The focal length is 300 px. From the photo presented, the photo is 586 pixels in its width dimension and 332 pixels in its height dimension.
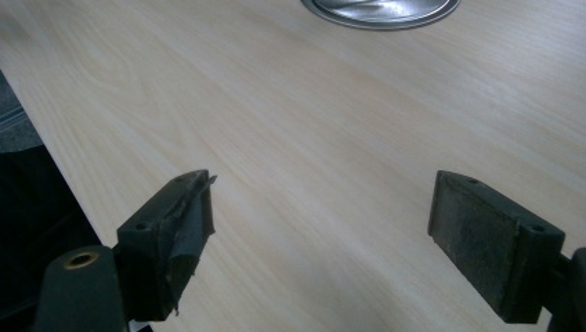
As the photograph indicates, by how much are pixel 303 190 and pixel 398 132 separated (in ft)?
0.234

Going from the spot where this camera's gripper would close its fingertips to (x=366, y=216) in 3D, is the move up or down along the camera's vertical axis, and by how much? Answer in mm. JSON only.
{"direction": "down", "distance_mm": 20}

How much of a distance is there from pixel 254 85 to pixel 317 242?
12.2 cm

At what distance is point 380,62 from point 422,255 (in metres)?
0.142

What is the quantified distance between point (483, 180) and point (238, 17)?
22.9 cm

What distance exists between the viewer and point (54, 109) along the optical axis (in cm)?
21.2

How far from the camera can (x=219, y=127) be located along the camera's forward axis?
0.194 meters

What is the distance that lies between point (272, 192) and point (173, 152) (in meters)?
0.069

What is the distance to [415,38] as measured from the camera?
9.27 inches

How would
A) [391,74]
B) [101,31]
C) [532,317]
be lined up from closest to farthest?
[532,317] → [391,74] → [101,31]

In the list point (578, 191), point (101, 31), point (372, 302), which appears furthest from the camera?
point (101, 31)

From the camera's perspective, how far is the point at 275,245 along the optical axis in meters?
0.150

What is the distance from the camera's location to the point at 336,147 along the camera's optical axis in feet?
0.593

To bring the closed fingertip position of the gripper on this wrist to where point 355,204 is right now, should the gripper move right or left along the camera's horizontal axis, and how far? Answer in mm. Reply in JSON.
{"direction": "right", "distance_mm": 25}

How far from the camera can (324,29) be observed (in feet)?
0.810

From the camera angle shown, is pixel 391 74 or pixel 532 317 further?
pixel 391 74

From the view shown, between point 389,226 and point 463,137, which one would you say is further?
point 463,137

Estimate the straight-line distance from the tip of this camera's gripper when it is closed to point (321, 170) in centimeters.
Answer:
6.0

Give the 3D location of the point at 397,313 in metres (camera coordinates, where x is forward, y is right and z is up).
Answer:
(0.130, 0.046, -0.064)

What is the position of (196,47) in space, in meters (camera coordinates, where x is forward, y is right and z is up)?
(0.243, -0.078, 0.096)

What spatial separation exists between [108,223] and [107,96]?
0.345 ft

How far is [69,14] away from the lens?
11.12 inches

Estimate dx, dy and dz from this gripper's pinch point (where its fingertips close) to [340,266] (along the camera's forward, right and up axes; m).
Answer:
(0.030, 0.014, -0.041)

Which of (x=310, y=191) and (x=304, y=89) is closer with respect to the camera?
(x=310, y=191)

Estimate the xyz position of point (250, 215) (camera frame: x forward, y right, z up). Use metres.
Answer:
(0.159, -0.022, -0.026)

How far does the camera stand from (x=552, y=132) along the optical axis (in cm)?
17.9

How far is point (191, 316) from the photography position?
134mm
